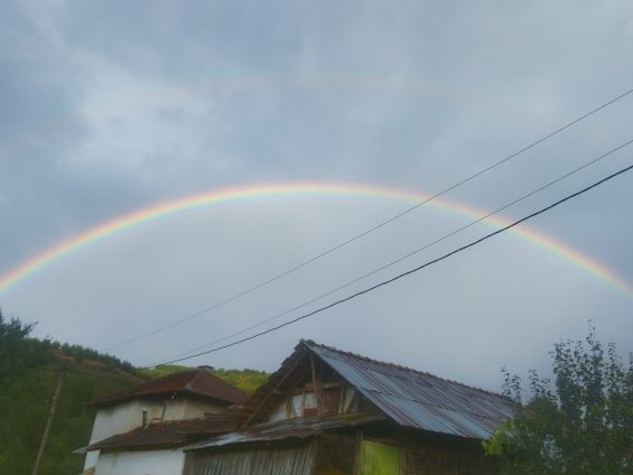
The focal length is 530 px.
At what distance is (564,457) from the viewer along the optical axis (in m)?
6.89

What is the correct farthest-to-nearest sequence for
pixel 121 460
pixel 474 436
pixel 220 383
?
pixel 220 383 → pixel 121 460 → pixel 474 436

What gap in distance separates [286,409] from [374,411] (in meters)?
4.39

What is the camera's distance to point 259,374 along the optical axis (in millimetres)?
58215

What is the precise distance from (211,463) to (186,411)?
11.7m

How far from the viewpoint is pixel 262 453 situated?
48.1 ft

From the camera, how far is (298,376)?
56.8 feet

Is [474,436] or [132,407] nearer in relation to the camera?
[474,436]

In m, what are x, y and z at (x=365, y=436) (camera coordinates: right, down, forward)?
(1.23, 4.97, 13.19)

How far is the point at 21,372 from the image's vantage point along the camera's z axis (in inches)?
1255

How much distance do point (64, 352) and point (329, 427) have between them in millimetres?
42726

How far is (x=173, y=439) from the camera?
72.4ft

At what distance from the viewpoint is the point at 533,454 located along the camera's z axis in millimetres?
7191

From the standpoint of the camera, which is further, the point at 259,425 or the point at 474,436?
the point at 259,425

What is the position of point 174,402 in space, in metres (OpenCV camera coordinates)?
(-7.57, 8.82, 28.18)

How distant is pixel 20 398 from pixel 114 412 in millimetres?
9427

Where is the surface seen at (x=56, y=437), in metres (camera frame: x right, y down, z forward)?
(-17.39, 13.42, 35.34)

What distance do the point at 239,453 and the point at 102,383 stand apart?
106 feet

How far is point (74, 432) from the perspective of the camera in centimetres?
3631

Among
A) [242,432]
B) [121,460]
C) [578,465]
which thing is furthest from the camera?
[121,460]

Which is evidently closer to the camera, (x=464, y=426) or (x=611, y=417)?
(x=611, y=417)

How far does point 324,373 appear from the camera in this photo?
647 inches

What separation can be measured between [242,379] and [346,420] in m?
41.9
